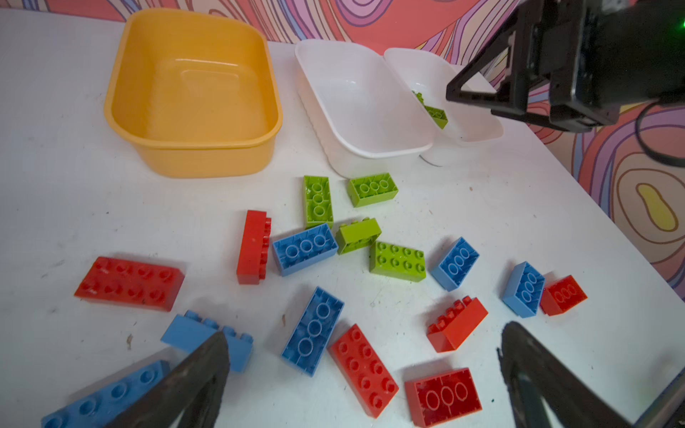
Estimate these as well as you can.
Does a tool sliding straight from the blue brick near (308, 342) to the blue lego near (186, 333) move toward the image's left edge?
yes

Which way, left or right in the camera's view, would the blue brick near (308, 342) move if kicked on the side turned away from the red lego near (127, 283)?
left

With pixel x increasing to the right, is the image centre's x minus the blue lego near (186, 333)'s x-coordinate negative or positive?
positive

